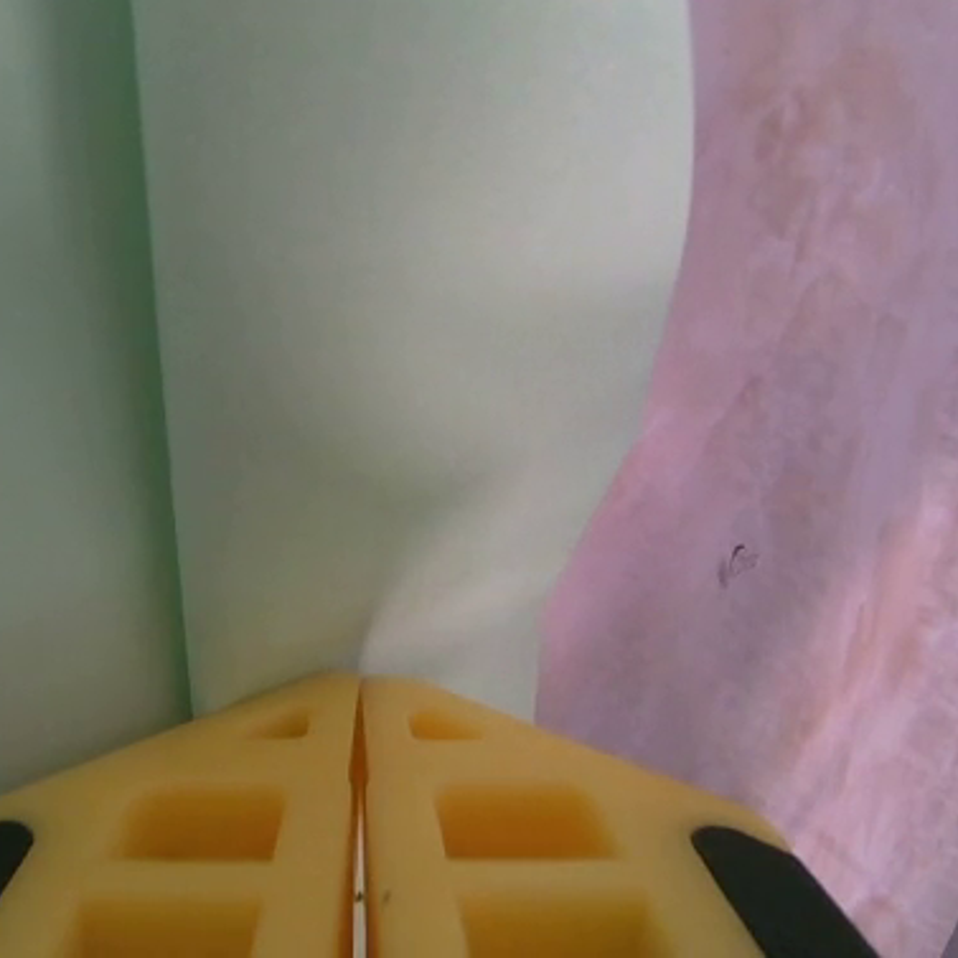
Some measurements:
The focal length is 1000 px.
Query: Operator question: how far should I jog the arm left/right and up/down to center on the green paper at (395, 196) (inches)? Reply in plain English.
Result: The offset is 0.1 inches right and 1.8 inches up.
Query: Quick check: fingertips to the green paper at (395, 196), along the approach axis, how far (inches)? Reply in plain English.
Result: 0.7 inches forward.
